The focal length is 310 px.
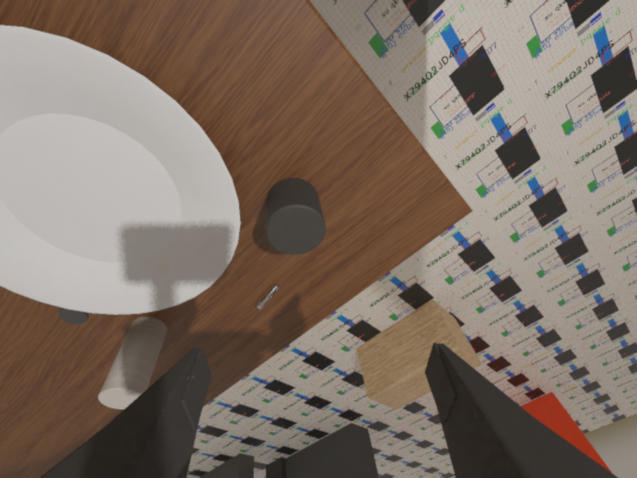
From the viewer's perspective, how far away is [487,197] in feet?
4.16

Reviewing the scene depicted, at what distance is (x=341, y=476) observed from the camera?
85.91 inches

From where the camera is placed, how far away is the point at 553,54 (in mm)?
972

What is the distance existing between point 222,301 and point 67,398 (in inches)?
9.13

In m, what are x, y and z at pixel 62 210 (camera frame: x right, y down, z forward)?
(-0.171, -0.019, 0.205)

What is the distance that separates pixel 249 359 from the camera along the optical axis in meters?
0.33

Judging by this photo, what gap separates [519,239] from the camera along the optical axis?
142.9 cm

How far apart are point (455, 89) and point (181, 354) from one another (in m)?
1.09

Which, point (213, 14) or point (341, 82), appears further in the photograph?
point (341, 82)

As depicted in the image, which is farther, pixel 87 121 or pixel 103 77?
pixel 87 121

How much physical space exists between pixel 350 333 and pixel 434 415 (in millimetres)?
1401

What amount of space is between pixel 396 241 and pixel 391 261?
2.2 cm

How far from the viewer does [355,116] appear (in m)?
0.19

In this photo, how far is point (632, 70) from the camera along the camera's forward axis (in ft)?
3.38

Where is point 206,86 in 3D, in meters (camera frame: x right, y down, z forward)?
(-0.064, -0.087, 0.175)

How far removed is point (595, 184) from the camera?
4.243ft

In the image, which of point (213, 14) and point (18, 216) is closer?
point (213, 14)
